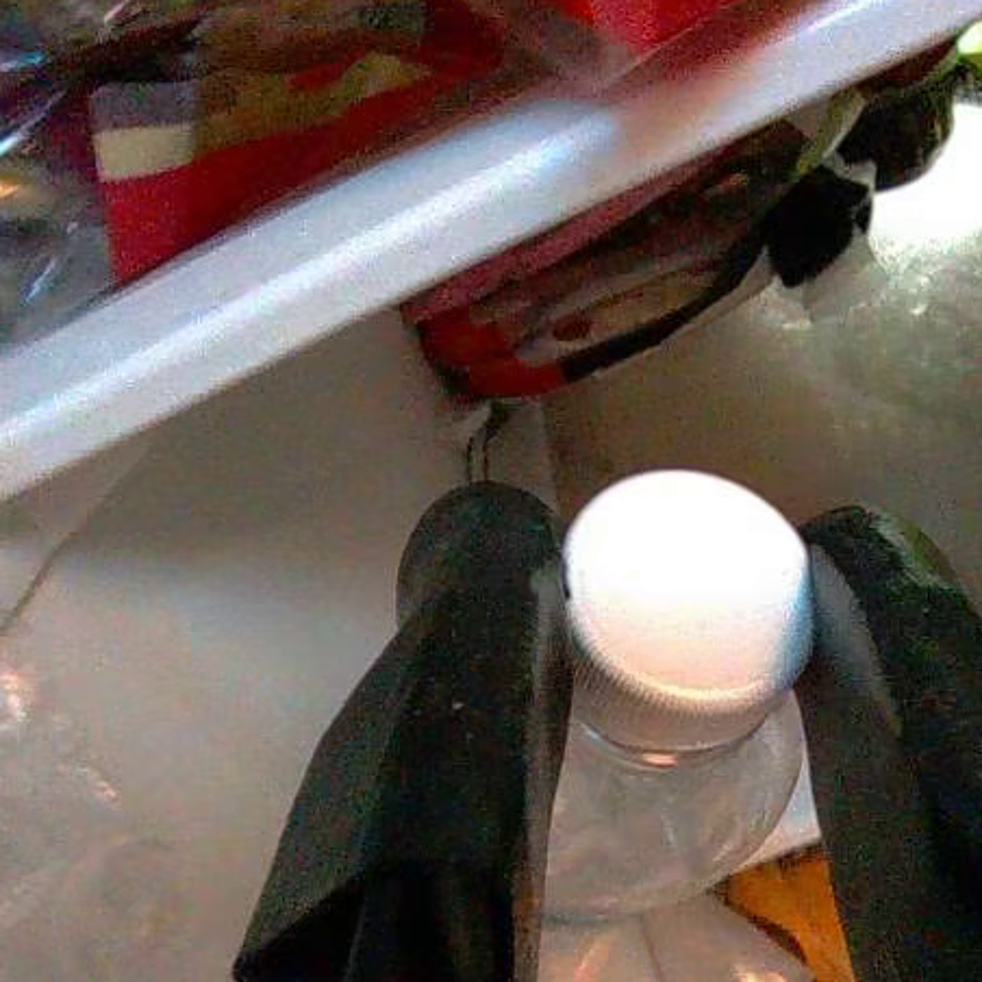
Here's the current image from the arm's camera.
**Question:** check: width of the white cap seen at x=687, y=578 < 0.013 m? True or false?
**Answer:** false

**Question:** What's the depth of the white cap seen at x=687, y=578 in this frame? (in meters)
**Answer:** The camera is 0.089 m from the white cap seen at x=687, y=578.

